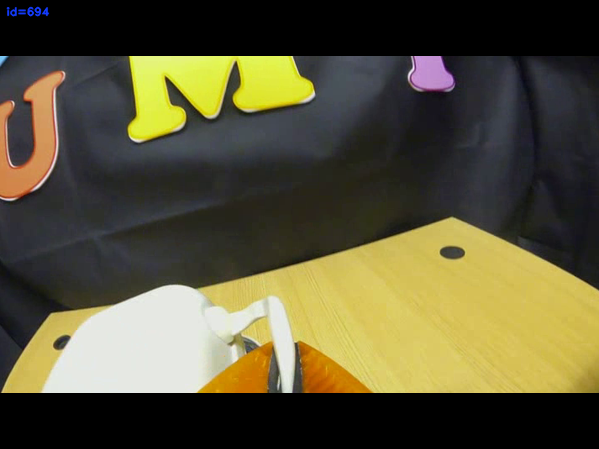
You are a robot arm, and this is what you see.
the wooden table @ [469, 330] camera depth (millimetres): 267
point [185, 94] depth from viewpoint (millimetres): 358
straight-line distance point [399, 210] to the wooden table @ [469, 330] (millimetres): 326
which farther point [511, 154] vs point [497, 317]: point [511, 154]
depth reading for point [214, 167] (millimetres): 413
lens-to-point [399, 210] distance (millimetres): 534
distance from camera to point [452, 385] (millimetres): 197
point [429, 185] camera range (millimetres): 527
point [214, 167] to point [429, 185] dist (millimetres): 438
